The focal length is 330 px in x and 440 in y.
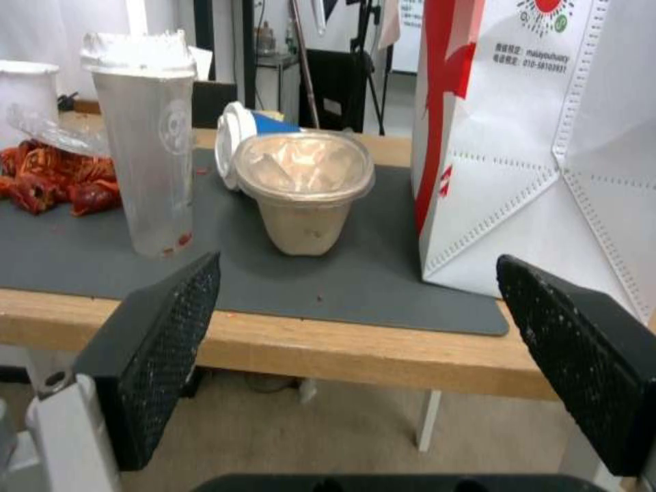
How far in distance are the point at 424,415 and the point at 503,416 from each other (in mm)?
384

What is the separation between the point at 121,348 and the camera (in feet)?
0.246

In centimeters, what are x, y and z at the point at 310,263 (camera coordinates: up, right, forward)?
(-1.3, -1.9, 33.9)

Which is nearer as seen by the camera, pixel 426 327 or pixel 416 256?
pixel 426 327

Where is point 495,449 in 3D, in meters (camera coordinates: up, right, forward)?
(-0.522, 0.568, 1.126)

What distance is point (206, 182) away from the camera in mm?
492

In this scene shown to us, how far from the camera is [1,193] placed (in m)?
0.390

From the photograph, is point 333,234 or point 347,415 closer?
point 333,234

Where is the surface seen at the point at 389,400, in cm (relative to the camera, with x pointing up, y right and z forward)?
(-43.2, 22.7, 123.7)

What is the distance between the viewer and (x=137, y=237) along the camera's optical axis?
1.065 ft

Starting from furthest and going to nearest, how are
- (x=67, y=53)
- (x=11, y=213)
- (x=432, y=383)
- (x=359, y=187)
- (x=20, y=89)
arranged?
1. (x=67, y=53)
2. (x=20, y=89)
3. (x=11, y=213)
4. (x=359, y=187)
5. (x=432, y=383)

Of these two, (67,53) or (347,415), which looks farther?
(347,415)

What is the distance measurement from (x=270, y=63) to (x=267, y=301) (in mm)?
1696

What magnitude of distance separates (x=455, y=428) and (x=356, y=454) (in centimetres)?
37.8

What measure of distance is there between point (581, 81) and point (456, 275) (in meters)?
0.148

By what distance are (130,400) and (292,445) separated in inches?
43.05

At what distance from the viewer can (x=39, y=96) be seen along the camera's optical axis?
52.7cm

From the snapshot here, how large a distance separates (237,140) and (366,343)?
0.280 m

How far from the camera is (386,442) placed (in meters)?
1.105

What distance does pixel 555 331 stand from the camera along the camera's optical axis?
0.090 m

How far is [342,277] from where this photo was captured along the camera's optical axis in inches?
12.64

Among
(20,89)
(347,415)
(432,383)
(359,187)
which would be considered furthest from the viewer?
(347,415)

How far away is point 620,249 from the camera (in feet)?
0.905
